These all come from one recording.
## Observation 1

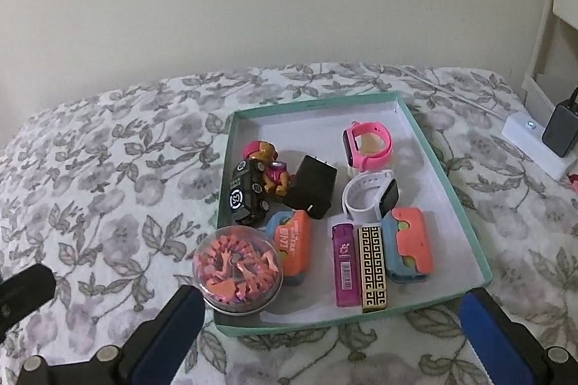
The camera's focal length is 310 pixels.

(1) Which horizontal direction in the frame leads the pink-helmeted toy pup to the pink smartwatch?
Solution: Right
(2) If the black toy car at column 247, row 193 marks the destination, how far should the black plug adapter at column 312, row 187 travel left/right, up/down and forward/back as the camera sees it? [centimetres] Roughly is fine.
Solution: Left: 6 centimeters, down: 1 centimeter, back: 1 centimeter
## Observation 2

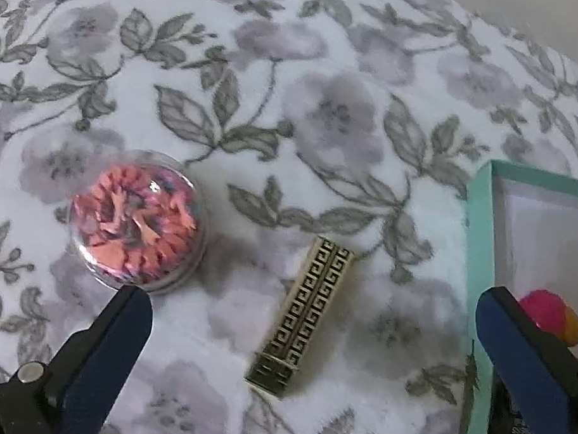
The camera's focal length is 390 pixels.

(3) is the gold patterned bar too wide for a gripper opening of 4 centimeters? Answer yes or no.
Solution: No
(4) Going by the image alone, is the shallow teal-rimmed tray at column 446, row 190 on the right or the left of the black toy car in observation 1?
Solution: Right
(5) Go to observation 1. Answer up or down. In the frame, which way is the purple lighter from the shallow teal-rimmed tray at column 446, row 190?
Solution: Down
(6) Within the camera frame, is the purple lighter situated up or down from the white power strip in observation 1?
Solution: Down
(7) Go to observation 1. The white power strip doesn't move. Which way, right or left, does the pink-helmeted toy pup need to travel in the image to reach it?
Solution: Right
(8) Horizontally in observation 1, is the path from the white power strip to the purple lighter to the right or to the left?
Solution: Left
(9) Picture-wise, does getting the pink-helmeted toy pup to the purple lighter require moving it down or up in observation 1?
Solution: Down
